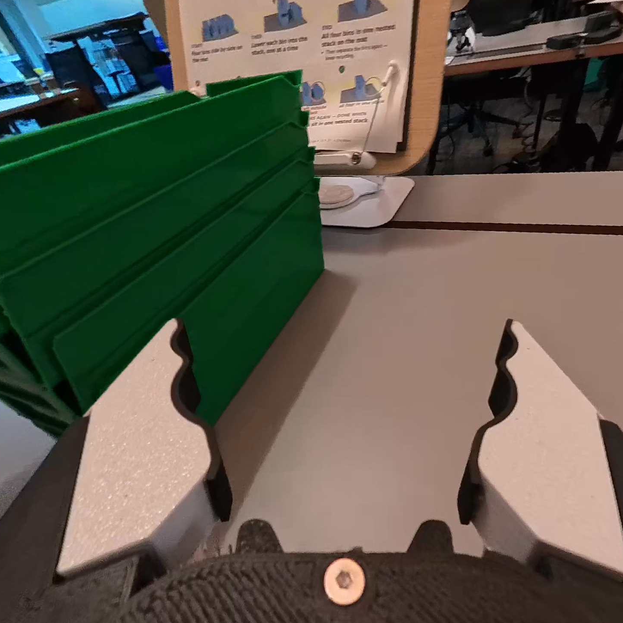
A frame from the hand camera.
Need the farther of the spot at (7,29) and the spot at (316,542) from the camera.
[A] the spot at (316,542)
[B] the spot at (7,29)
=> [B] the spot at (7,29)
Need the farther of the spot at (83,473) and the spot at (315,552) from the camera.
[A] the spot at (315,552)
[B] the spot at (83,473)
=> [A] the spot at (315,552)
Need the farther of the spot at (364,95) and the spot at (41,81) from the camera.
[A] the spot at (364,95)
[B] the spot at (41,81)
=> [B] the spot at (41,81)
